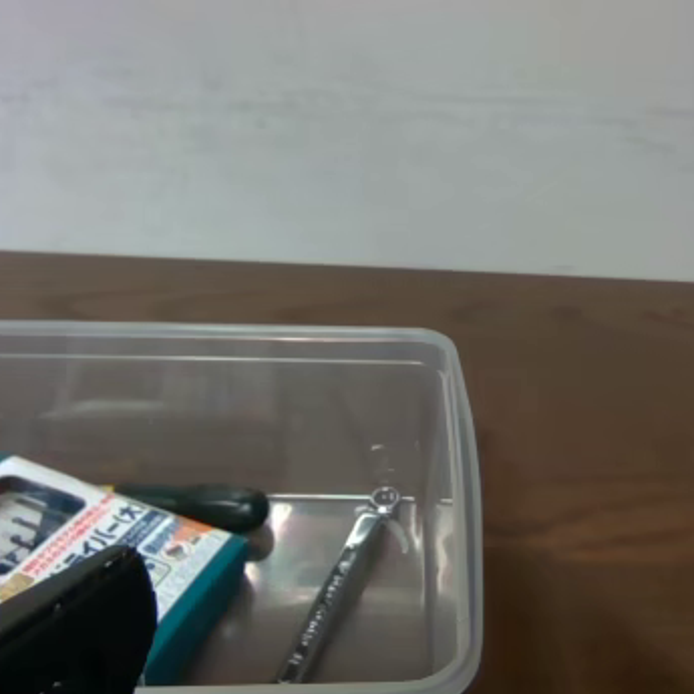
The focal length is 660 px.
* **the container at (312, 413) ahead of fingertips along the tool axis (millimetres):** 207
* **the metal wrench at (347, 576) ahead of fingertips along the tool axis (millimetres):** 162
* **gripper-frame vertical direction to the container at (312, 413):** down
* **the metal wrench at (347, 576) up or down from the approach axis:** down
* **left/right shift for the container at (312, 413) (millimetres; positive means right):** -67
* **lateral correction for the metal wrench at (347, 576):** left
